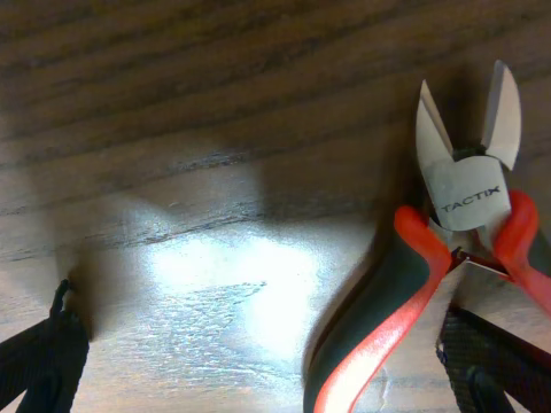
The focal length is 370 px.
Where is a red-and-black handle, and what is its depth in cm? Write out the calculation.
Pixel: (370, 330)
Endpoints: (350, 304), (404, 335)
Size in the image = √((404 - 350)² + (335 - 304)²) = 62 px
True size ≈ 1.3 cm
Distance = focal length × true size / size in the image = 370 × 1.3 / 62 = 7.8 cm
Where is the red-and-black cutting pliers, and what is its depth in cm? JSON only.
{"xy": [489, 210], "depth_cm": 6.8}
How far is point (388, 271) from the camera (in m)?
0.078
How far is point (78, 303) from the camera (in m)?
0.092
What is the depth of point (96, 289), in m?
0.090
